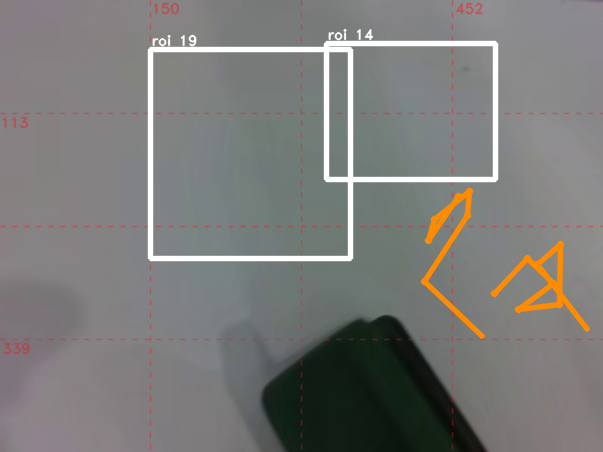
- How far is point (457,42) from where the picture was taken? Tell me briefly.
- The range from the camera to point (457,42) is 41.6 cm.
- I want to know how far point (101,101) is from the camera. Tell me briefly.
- In camera coordinates, point (101,101) has a depth of 31.3 cm.
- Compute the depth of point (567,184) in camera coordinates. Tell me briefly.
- Point (567,184) sits 38.7 cm from the camera.
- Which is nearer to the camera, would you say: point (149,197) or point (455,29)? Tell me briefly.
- In the comparison between point (149,197) and point (455,29), the closer to the camera is point (149,197).
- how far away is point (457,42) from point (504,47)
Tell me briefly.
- As the crow flies, point (504,47) to point (457,42) is 4.0 cm.
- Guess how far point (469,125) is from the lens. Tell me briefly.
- The distance from the camera to point (469,125) is 38.3 cm.
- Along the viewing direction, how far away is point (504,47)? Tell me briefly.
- Along the camera's viewing axis, point (504,47) is 42.8 cm out.
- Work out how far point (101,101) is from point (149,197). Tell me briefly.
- distance from point (101,101) to point (149,197) is roughly 6.2 cm
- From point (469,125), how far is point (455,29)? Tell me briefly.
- Straight-line distance, point (469,125) to point (455,29): 8.5 cm.
